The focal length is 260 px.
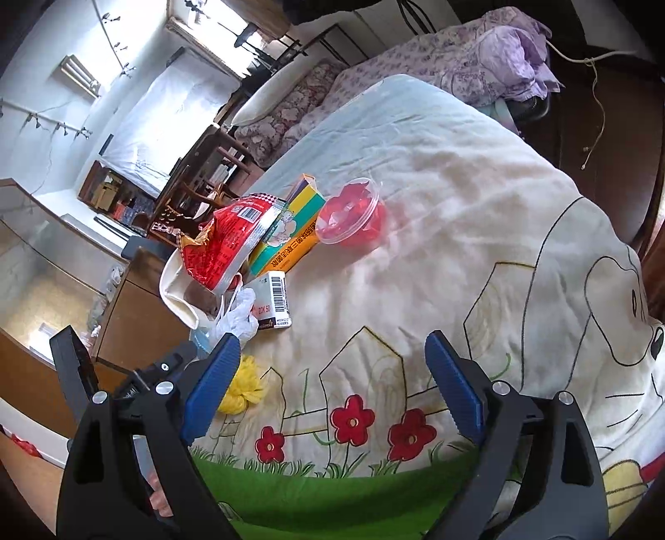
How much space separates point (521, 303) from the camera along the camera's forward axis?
0.094 m

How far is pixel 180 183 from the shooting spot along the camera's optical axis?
118.5cm

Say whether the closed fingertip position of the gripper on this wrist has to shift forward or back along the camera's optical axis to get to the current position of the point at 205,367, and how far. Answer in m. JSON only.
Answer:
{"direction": "back", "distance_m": 0.049}

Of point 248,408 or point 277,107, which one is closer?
point 248,408

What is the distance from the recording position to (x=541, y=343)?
0.262 feet

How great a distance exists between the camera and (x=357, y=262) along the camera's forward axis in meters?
0.184

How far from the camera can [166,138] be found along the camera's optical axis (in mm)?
2564

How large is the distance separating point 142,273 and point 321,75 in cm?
156.9

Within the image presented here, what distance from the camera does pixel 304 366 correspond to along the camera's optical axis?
0.169 metres

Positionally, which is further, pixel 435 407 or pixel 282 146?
pixel 282 146

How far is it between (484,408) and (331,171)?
272 millimetres

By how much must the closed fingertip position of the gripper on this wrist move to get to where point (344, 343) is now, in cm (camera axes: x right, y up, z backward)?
(0.6, -1.2, -2.6)

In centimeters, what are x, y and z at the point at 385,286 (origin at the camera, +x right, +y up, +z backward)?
(3.2, -1.3, -15.6)

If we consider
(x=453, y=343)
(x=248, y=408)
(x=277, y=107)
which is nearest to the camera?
(x=453, y=343)

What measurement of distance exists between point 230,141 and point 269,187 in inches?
75.93

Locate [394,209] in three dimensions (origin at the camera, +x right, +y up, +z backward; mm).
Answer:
(45, 42, -183)

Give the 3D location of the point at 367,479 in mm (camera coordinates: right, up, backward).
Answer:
(18, -112, -99)

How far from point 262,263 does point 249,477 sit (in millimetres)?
191

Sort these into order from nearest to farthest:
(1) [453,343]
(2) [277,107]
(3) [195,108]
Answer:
(1) [453,343]
(2) [277,107]
(3) [195,108]

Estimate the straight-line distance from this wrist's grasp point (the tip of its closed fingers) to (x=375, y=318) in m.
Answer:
0.032

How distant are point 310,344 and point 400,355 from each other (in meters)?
0.071

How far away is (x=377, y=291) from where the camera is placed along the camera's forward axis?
6.25 inches

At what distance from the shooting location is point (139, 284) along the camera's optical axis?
1.016m

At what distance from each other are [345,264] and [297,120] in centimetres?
135.9

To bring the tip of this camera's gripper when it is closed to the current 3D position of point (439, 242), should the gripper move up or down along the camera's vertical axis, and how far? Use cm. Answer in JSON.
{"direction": "up", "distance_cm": 5.0}

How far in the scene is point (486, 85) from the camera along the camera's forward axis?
14.42 inches

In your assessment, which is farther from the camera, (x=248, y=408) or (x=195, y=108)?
(x=195, y=108)
